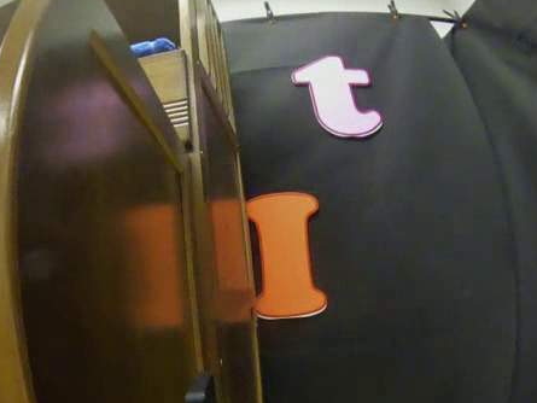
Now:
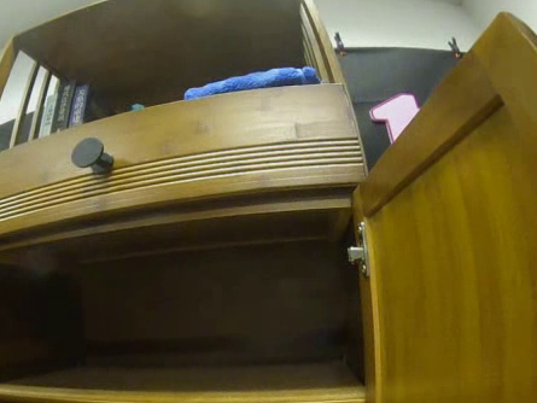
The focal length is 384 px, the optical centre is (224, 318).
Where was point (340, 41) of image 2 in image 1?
[270, 10]
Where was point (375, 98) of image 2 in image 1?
[299, 62]
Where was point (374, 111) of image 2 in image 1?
[297, 75]
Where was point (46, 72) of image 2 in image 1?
out of view
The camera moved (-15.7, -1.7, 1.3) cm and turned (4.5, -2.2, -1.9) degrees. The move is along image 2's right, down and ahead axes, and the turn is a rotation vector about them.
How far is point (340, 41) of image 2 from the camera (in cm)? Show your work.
In image 1: (270, 10)
Lens distortion: too large to triangulate
Estimated depth ~ 87.0 cm
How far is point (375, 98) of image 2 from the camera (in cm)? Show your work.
In image 1: (299, 62)
Lens distortion: too large to triangulate
Estimated depth ~ 83.9 cm
